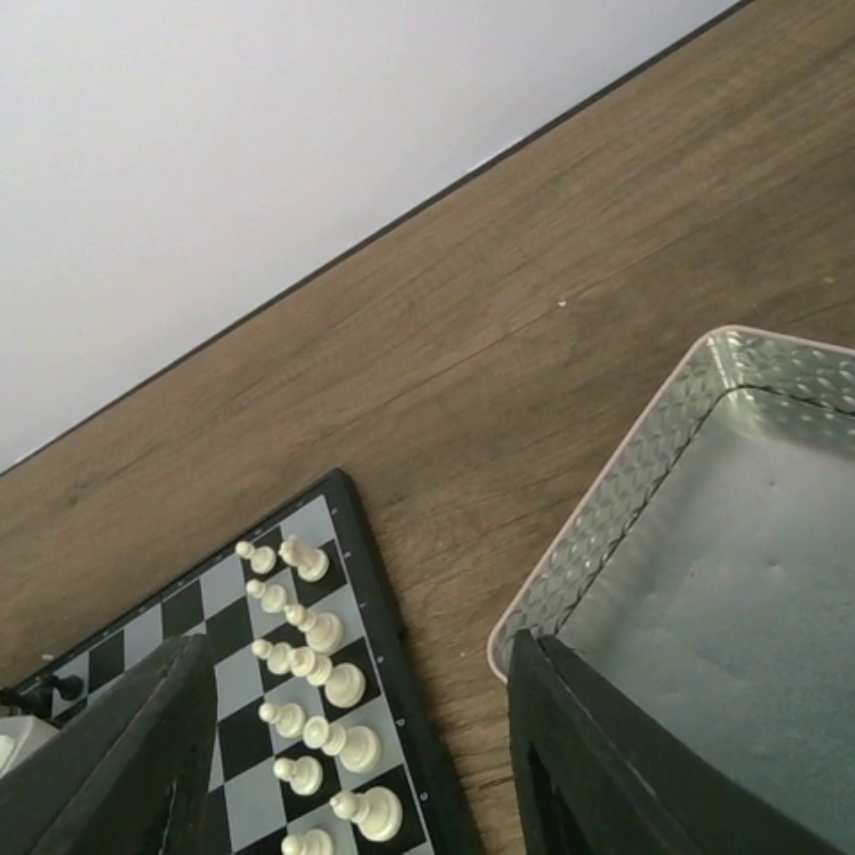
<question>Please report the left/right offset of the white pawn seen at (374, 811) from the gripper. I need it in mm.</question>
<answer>7 to the right</answer>
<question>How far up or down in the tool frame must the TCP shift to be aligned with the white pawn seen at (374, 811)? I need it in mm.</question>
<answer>190 down</answer>
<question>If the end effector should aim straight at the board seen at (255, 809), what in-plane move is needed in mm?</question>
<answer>47 to the left, 225 down</answer>
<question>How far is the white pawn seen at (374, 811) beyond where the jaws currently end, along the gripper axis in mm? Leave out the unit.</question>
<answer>117</answer>
